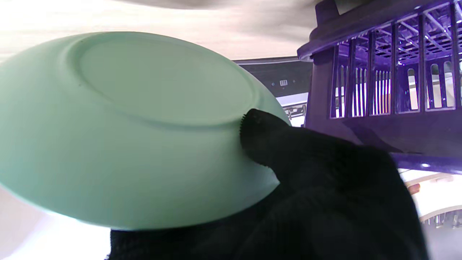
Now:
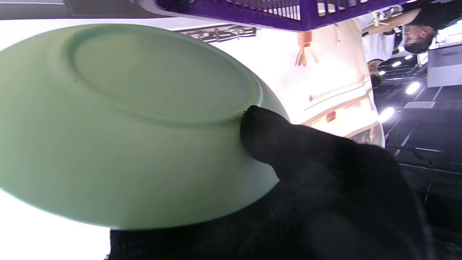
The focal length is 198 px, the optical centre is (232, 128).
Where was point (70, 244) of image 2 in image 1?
out of view
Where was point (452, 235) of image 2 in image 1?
out of view
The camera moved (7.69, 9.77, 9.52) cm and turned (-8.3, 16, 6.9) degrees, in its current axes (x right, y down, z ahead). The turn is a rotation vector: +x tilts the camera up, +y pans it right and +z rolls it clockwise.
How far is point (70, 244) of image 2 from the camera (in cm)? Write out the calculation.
Match in image 1: out of view, so can't triangulate
Estimated depth ≈ 31.5 cm
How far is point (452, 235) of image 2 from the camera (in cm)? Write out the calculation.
Match in image 1: out of view, so can't triangulate
Estimated depth ≈ 154.2 cm
